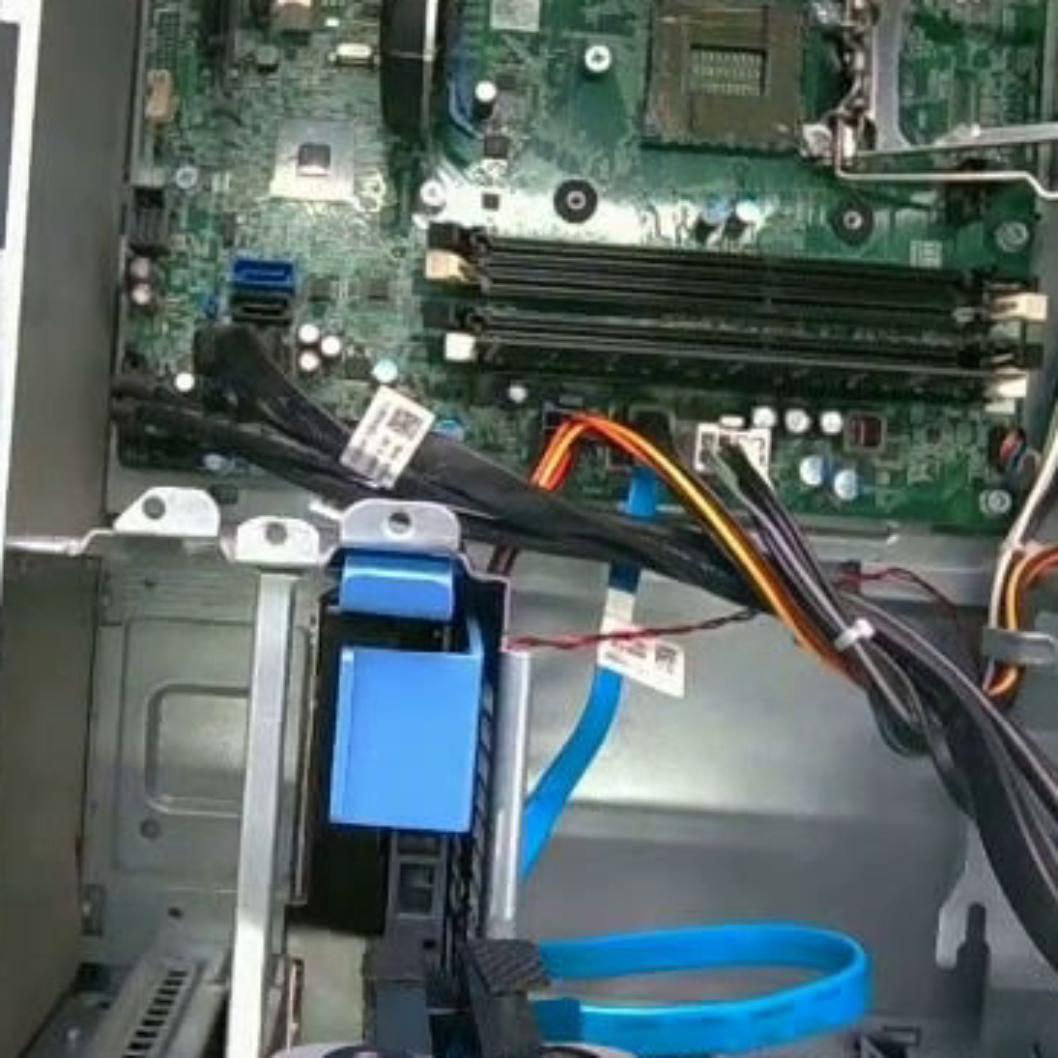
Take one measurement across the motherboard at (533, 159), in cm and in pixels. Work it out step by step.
Actual size ~ 23.9 cm
Endpoints: (136, 139), (1028, 186)
Apparent size = sqrt((1028 - 136)**2 + (186 - 139)**2) = 893 px
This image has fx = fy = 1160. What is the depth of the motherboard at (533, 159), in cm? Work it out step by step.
Depth = focal length * actual size / apparent size = 1160 * 23.9 / 893 = 31.0 cm
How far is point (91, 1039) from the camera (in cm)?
27.2
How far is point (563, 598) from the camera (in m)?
0.322
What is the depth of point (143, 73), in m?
0.309
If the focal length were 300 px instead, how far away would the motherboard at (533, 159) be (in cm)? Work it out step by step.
Depth = focal length * actual size / apparent size = 300 * 23.9 / 893 = 8.0 cm
